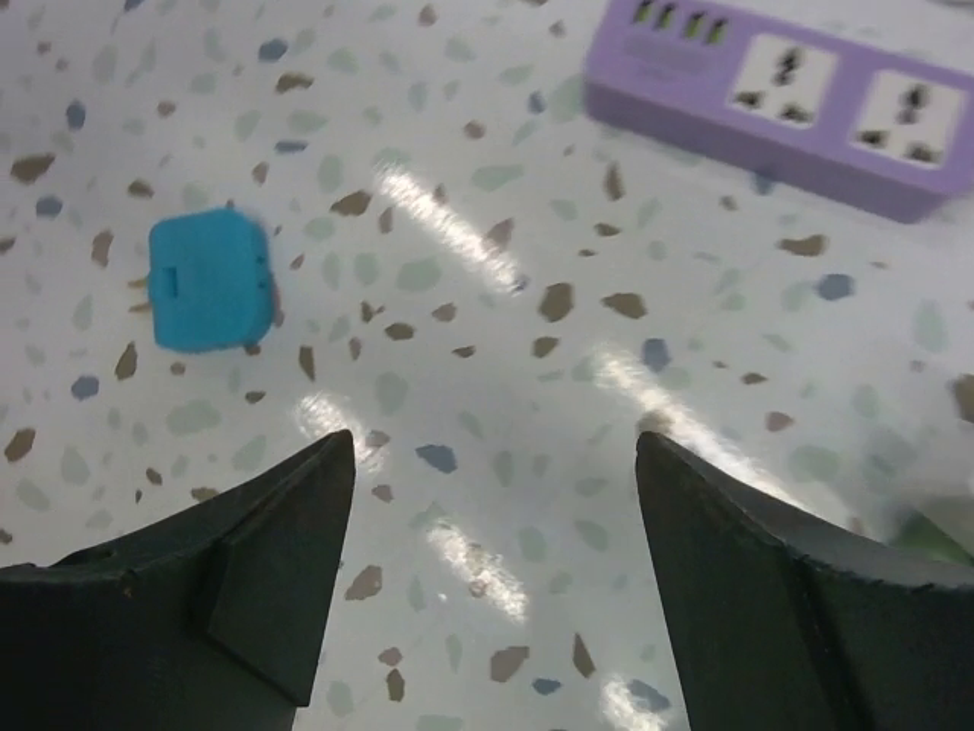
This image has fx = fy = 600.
Prompt: Printed on a clear overhead transparency and flipped over, which side of the blue plug would the purple power strip show up on, left or right?
Response: left

Prompt: Which direction word would mislead someone about where the purple power strip is relative to the blue plug, left or right?
Response: left

